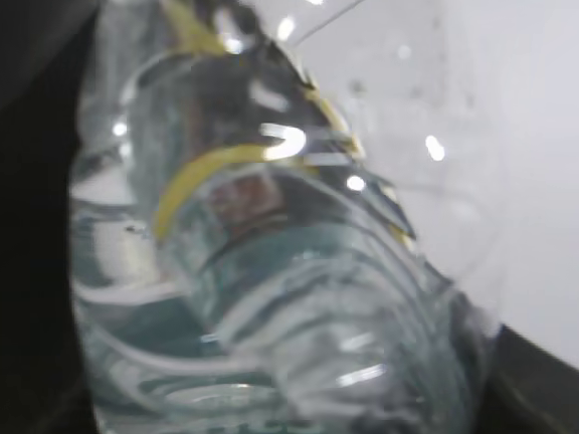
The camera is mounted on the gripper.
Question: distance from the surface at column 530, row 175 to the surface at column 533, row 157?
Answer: around 1.5 centimeters

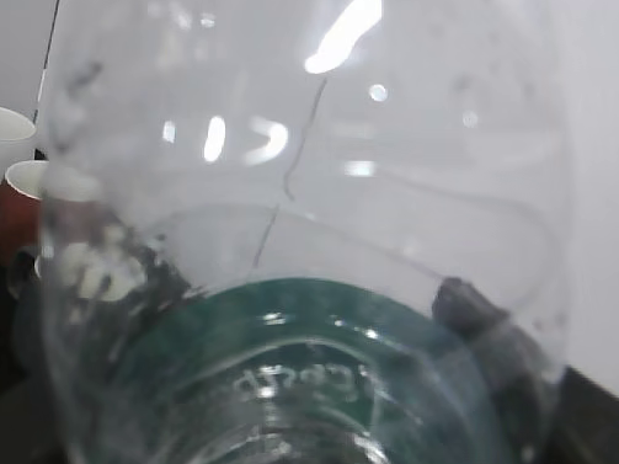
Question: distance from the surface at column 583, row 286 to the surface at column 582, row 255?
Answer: around 2.1 centimeters

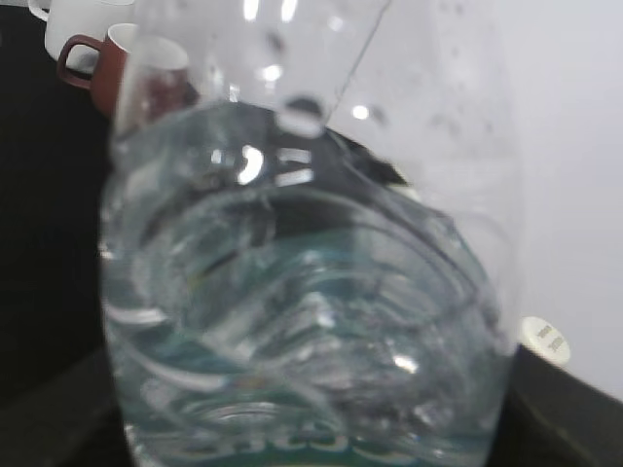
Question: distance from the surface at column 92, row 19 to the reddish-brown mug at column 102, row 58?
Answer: around 5.8 centimeters

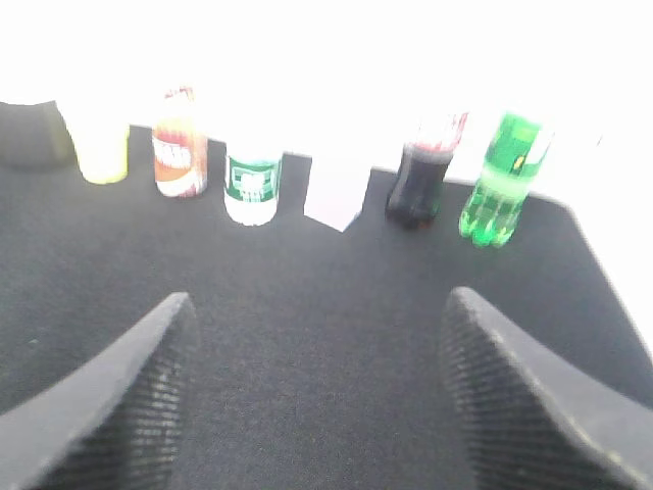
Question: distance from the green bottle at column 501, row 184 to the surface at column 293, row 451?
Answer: around 35.3 centimeters

